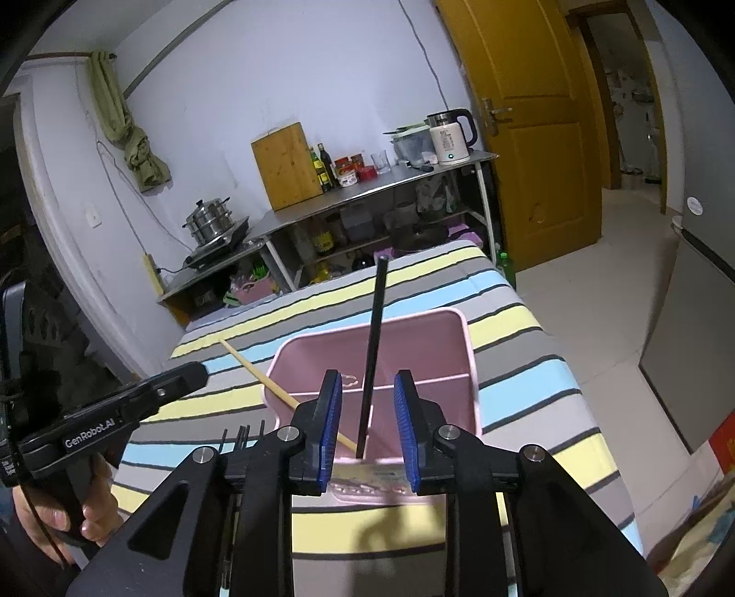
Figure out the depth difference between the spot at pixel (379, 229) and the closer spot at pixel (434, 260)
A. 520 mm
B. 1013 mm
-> B.
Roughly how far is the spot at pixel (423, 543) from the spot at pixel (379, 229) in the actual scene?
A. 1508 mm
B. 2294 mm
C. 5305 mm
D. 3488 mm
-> A.
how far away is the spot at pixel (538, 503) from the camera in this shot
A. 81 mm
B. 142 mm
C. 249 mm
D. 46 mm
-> D.
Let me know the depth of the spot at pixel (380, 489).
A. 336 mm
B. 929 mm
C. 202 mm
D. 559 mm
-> C.
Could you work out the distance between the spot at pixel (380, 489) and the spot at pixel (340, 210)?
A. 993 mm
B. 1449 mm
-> B.
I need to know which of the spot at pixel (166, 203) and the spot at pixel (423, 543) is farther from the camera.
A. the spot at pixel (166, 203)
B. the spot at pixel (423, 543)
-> A.
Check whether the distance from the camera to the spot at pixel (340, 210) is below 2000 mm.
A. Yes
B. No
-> A.
